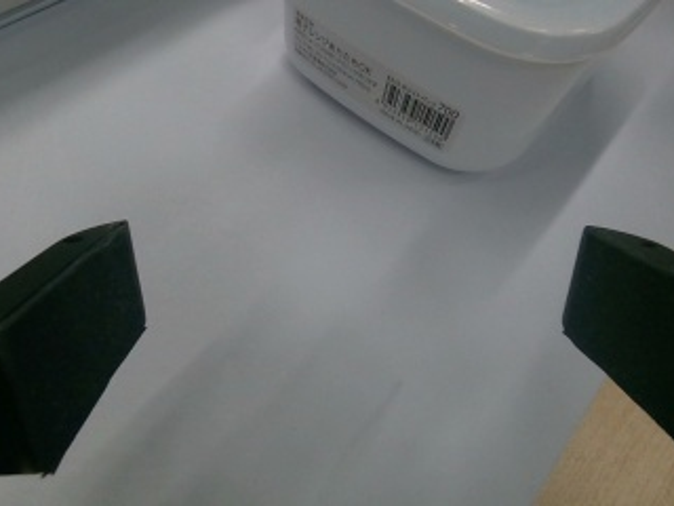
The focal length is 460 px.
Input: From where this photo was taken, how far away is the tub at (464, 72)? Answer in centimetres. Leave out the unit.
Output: 13
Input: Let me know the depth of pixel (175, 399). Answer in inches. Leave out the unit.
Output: 5
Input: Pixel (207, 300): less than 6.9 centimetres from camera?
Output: No.
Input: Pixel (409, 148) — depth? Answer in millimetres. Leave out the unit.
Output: 169
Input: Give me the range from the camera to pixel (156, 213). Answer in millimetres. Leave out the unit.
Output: 150
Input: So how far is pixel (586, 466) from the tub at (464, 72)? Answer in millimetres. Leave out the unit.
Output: 115
